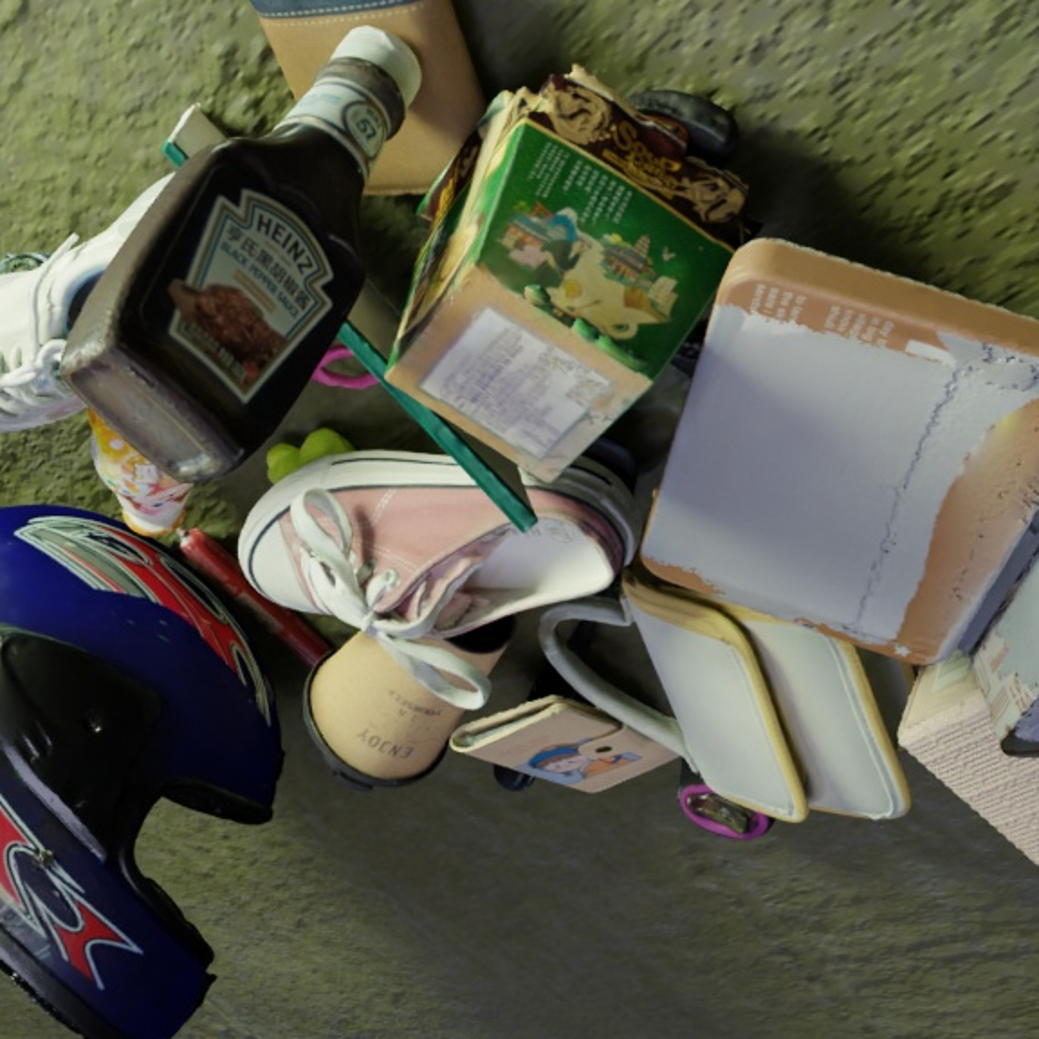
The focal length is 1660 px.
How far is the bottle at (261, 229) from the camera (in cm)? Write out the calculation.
Edges: (408, 44), (129, 445)
True size across the view ≈ 17.6 cm
Size in the image = √((408 − 129)² + (445 − 44)²) = 489 px
Depth = focal length × true size ÷ size in the image = 1660 × 17.6 ÷ 489 = 59.7 cm
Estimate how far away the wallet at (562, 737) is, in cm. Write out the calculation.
Edges: (450, 737), (675, 759)
True size across the view ≈ 12.6 cm
Size in the image = √((675 − 450)² + (759 − 737)²) = 226 px
Depth = focal length × true size ÷ size in the image = 1660 × 12.6 ÷ 226 = 92.5 cm
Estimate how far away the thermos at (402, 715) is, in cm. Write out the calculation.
Edges: (325, 762), (514, 621)
True size across the view ≈ 13.3 cm
Size in the image = √((514 − 325)² + (762 − 621)²) = 236 px
Depth = focal length × true size ÷ size in the image = 1660 × 13.3 ÷ 236 = 93.6 cm
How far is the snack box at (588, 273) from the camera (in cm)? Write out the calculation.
Edges: (681, 91), (457, 428)
True size across the view ≈ 15.5 cm
Size in the image = √((681 − 457)² + (428 − 91)²) = 405 px
Depth = focal length × true size ÷ size in the image = 1660 × 15.5 ÷ 405 = 63.5 cm
